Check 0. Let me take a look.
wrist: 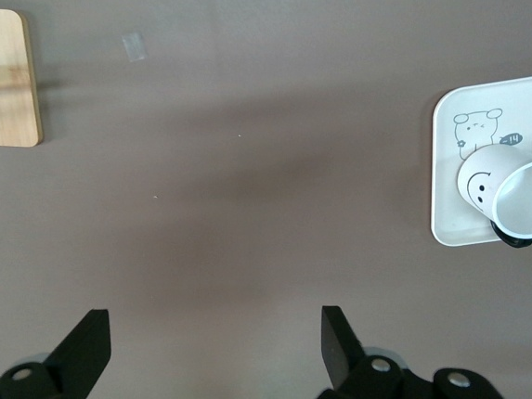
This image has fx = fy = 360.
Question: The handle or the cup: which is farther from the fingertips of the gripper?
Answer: the handle

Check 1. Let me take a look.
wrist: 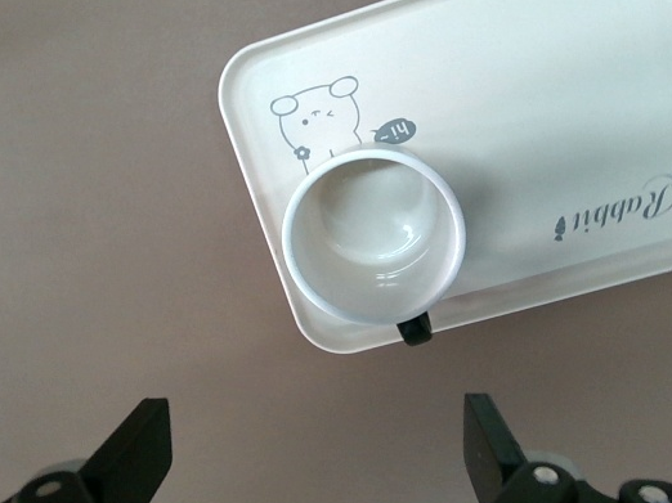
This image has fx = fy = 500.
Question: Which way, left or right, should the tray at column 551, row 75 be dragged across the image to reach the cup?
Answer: left

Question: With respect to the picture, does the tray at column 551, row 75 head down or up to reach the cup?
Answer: down

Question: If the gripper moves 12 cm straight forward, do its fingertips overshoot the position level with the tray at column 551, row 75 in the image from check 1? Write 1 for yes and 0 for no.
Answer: 0

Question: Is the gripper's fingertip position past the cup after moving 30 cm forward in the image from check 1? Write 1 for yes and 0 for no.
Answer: 1

